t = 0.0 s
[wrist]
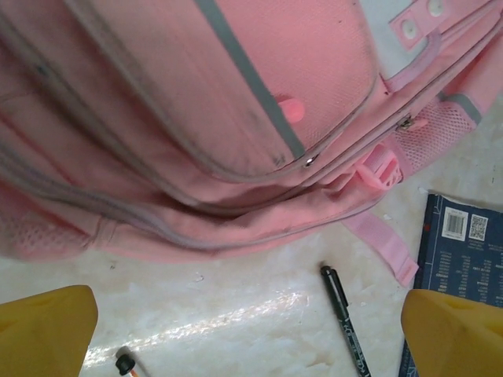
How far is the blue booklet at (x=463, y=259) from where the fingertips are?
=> 30.8 cm.
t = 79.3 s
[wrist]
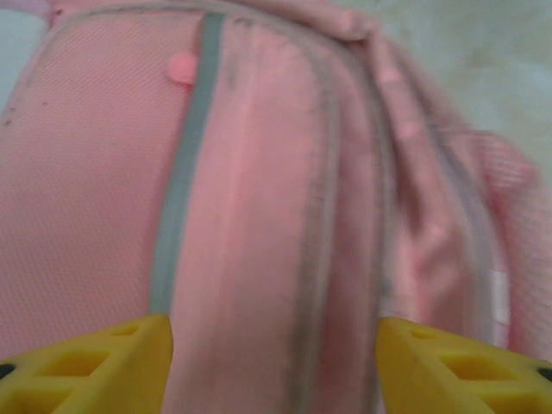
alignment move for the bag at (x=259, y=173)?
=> Left: 0.5 cm, up: 2.8 cm.
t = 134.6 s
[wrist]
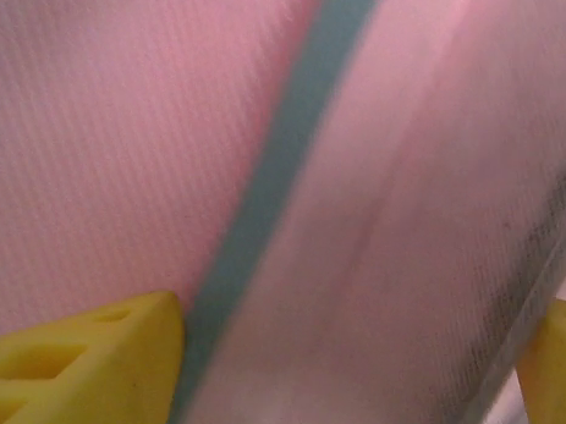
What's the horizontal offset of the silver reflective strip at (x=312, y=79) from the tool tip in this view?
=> Left: 0.7 cm.
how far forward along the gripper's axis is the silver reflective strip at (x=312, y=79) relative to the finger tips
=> 2.0 cm.
